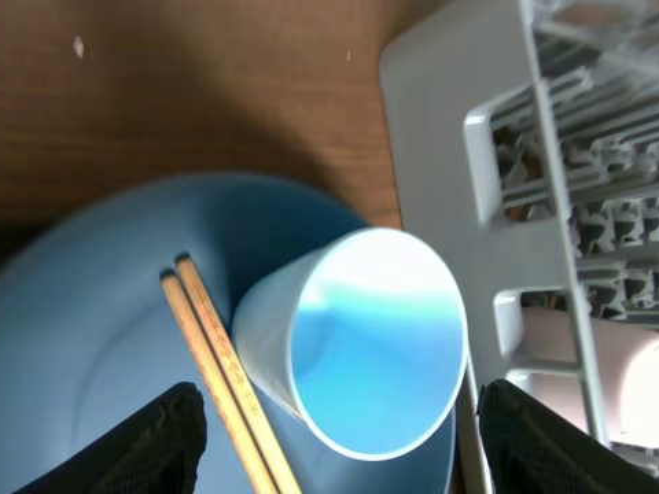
If you faced the camera, which of your ears, left or right, would be farther from the plate at column 65, row 350?
1. left 2. right
=> 1. left
Which half of the frame is the worse place to drop a tool that must not touch the part of the plate at column 65, row 350, right or left?
1. right 2. left
=> 2. left
